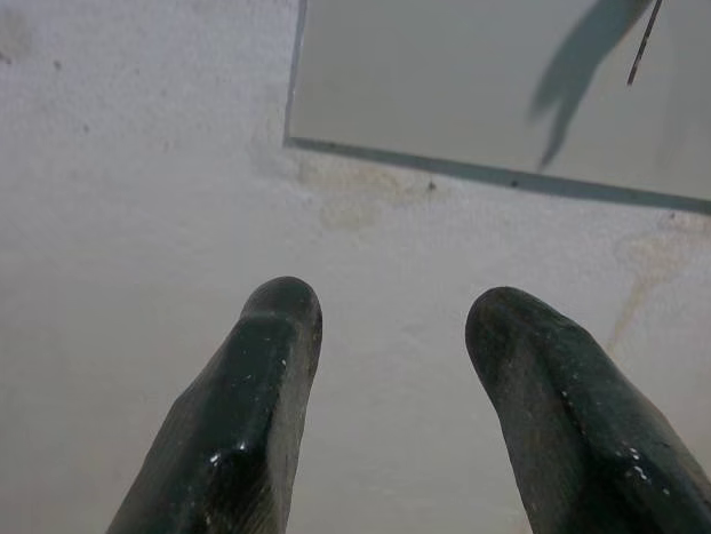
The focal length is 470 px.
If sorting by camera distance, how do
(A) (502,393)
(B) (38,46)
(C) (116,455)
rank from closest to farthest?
(A) (502,393), (B) (38,46), (C) (116,455)

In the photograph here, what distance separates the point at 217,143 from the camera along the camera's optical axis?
0.885ft

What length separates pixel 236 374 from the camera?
0.214ft

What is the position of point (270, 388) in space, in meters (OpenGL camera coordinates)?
(-0.011, -0.016, -0.064)

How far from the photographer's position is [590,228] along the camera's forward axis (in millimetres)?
316

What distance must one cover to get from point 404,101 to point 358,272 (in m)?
0.115

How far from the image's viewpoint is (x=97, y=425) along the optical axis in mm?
376

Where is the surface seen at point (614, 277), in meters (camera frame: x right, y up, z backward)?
(0.190, -0.008, -0.340)

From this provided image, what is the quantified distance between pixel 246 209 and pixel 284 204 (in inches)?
0.93

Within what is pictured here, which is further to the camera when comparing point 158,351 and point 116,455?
point 116,455

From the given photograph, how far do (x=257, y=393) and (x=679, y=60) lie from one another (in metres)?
0.307

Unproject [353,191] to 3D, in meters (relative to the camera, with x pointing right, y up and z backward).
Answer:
(-0.001, 0.046, -0.288)

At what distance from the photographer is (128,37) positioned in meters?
0.243

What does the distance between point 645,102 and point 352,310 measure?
224mm

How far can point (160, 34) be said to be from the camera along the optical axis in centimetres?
24.3

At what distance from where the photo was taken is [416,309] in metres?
0.341

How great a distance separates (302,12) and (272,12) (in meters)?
0.015

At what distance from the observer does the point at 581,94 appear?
0.867ft

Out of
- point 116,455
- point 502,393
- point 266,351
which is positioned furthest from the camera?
point 116,455

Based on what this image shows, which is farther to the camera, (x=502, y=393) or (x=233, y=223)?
(x=233, y=223)

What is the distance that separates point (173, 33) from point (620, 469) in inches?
10.57

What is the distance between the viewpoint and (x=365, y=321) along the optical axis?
1.127ft
